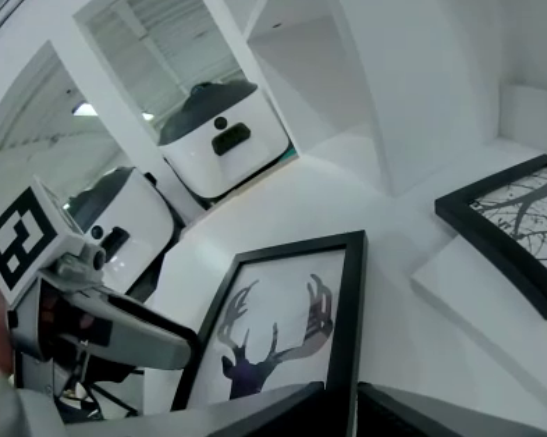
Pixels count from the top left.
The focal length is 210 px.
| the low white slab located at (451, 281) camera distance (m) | 0.093 |
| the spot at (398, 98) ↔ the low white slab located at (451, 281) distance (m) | 0.167 |
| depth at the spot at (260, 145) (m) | 1.002 |
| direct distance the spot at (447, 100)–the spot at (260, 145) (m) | 0.881 |
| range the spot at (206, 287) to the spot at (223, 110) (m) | 0.841 |
